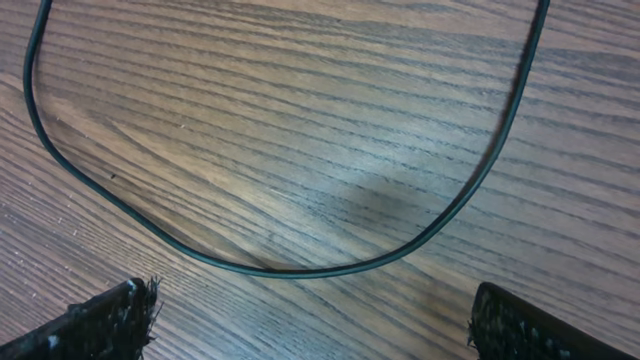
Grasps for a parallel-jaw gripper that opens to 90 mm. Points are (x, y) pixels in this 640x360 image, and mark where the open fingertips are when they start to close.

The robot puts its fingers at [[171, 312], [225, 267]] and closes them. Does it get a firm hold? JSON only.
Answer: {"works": false, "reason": "slips"}

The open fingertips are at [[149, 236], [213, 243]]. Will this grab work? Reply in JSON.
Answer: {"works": false, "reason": "slips"}

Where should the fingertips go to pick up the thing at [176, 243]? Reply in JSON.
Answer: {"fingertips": [[135, 240], [157, 194]]}

